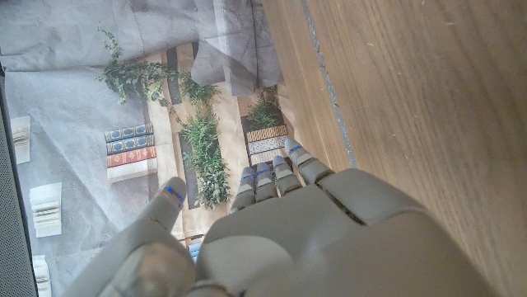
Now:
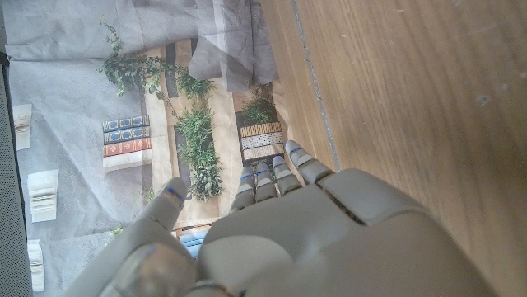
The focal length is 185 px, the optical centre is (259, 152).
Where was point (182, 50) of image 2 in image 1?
[183, 55]
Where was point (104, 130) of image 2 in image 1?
[106, 140]
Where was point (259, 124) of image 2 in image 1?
[266, 128]
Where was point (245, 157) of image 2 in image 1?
[253, 163]
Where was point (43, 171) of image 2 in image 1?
[45, 184]
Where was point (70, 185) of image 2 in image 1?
[74, 198]
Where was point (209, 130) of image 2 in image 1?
[215, 136]
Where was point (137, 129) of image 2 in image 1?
[140, 138]
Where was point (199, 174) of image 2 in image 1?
[206, 181]
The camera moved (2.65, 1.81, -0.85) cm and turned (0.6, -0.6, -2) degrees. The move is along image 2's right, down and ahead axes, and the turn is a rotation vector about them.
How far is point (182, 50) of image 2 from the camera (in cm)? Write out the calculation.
Match in image 1: (183, 55)
Lens distortion: small, but non-square pixels can throw off triangulation
Depth ≈ 58.3 cm
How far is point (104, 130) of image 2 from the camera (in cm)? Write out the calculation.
Match in image 1: (106, 140)
Lens distortion: small
Corrected for the turn = (106, 140) rotated by (-0.6, 0.6, 2) degrees = (110, 137)
Parallax in y = 137 - 130 = 7 px, too small to triangulate
Depth ≈ 54.5 cm
